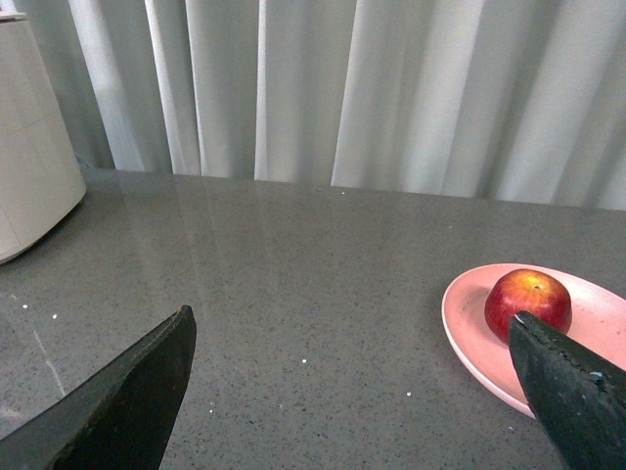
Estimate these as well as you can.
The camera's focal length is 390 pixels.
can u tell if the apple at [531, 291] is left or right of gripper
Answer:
right
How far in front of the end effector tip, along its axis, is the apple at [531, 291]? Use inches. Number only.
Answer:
8.6
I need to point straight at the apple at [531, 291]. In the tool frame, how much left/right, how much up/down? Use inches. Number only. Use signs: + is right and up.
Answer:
(7.9, -6.2)
